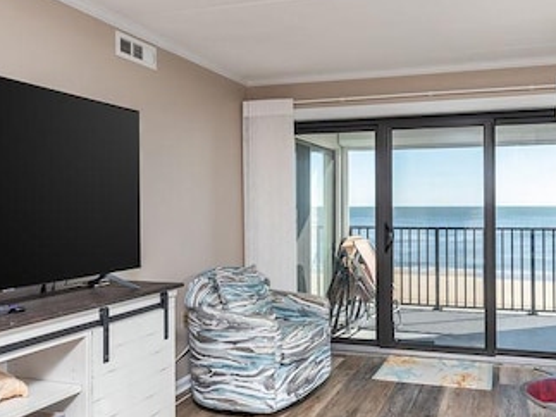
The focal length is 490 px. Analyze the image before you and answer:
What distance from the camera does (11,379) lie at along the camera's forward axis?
2083mm

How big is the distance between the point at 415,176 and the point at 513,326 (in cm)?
185

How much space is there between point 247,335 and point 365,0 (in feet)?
6.78

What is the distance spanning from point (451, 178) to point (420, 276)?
116 centimetres

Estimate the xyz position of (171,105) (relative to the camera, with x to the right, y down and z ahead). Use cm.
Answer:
(-71, -71, 364)

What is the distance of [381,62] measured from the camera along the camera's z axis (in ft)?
12.5

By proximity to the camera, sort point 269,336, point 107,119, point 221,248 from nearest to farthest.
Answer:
point 107,119 < point 269,336 < point 221,248

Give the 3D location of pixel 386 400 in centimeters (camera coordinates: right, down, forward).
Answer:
(74, 129, 323)

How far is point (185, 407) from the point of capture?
11.2ft

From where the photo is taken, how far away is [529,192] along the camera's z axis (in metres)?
3.91

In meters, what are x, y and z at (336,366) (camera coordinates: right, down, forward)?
(0.50, 1.30, 4.03)

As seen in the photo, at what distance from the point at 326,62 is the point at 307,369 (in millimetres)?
2305

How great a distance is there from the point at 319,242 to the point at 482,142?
1.76 meters

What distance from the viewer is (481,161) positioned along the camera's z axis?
3.90m

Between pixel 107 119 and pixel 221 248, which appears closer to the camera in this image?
pixel 107 119

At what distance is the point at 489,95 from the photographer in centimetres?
367

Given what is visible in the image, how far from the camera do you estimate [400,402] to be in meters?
3.18

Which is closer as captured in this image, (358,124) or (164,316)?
(164,316)

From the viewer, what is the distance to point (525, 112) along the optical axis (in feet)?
12.2

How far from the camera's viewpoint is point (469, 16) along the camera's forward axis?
109 inches

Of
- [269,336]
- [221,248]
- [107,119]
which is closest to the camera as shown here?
[107,119]

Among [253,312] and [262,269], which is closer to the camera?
[253,312]

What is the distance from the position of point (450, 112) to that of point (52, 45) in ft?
9.10
